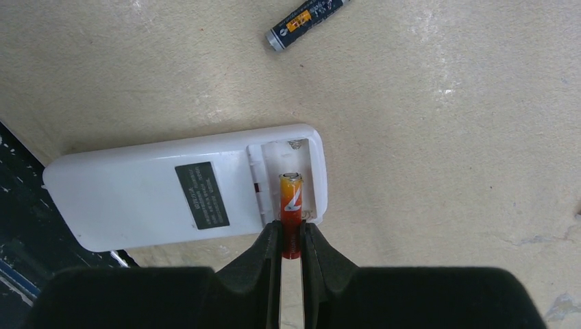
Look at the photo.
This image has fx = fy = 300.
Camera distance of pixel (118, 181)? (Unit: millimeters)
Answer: 138
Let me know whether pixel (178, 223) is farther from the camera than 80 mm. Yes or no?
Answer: Yes
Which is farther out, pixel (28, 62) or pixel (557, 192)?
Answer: pixel (557, 192)
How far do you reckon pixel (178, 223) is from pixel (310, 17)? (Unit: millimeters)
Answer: 114
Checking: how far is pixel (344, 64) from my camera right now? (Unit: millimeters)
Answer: 136
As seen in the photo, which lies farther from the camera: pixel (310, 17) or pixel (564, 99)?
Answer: pixel (564, 99)
